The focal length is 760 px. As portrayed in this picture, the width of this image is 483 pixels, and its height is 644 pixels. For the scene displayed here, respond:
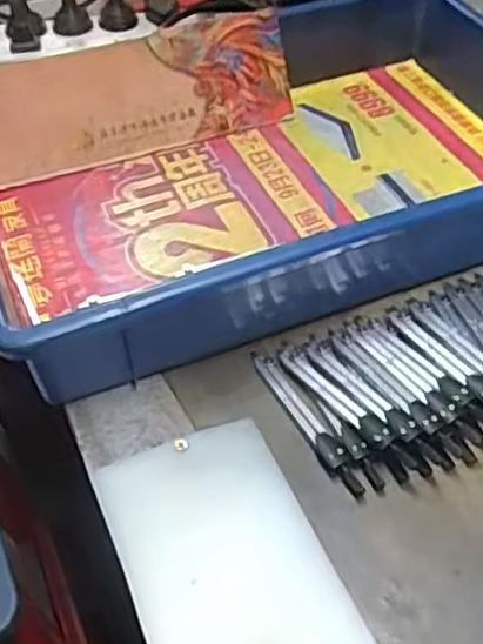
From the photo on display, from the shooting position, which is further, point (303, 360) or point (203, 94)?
point (203, 94)

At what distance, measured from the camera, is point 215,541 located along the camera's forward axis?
37.7 centimetres

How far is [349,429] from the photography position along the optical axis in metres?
0.417

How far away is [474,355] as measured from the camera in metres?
0.446

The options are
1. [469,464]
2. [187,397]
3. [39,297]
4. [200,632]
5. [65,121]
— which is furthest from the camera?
[65,121]

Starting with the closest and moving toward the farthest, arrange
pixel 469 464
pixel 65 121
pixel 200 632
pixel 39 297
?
pixel 200 632 → pixel 469 464 → pixel 39 297 → pixel 65 121

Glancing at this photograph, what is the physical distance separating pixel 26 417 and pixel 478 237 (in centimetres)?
54.4

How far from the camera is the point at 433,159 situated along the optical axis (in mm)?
585

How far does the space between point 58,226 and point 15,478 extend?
407mm

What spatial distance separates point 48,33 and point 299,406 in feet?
1.427

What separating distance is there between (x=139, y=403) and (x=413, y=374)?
160 millimetres

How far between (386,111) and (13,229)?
0.315 metres

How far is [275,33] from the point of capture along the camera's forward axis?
591 mm

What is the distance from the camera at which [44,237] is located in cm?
54.5

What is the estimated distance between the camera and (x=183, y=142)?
61.0 cm

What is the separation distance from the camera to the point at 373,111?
24.96 inches

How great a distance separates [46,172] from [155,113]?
0.094 metres

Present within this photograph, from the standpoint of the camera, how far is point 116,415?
442mm

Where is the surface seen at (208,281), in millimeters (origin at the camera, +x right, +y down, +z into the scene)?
(-17, -22, 412)

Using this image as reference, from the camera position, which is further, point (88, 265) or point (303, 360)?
point (88, 265)

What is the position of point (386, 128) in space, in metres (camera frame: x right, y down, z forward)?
(0.118, -0.158, 0.620)

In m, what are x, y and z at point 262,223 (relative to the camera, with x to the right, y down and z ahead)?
(0.016, -0.071, 0.551)

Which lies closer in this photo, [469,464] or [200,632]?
[200,632]
